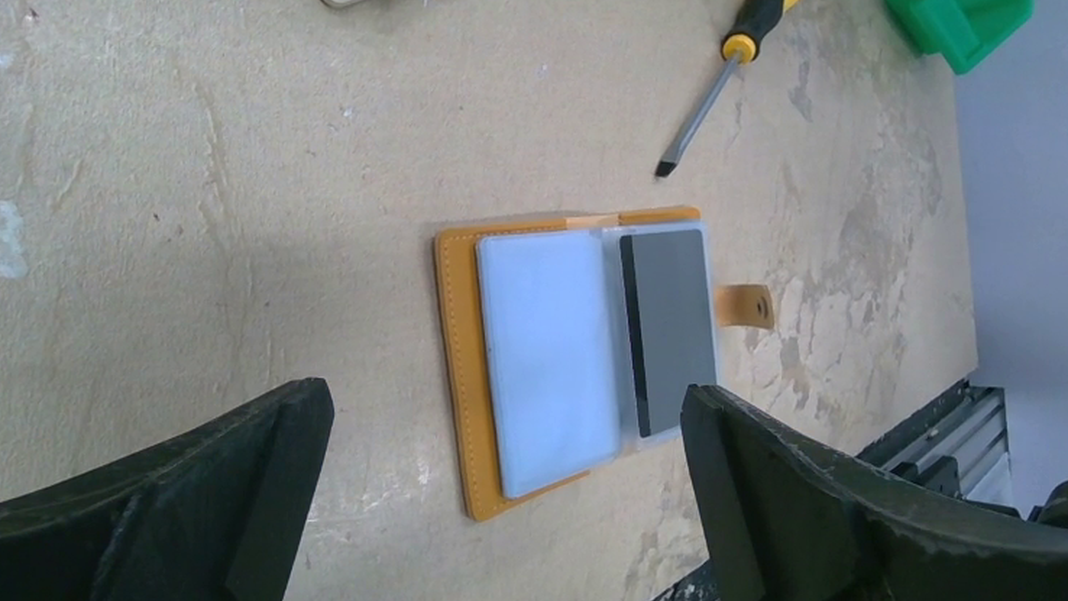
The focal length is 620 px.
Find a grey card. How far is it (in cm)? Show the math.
Location: (667, 329)
Endpoints: (660, 232), (680, 421)
Size in the image = sqrt((680 - 660)^2 + (421 - 232)^2) = 190 px
True size: about 8.4 cm
Distance from the camera = focal length * true size / size in the image = 620 * 8.4 / 190 = 27.4 cm
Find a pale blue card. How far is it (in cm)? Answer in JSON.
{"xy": [552, 361], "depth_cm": 23.4}
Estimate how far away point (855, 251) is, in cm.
45.6
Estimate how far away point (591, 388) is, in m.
0.246
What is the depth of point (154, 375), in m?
0.159
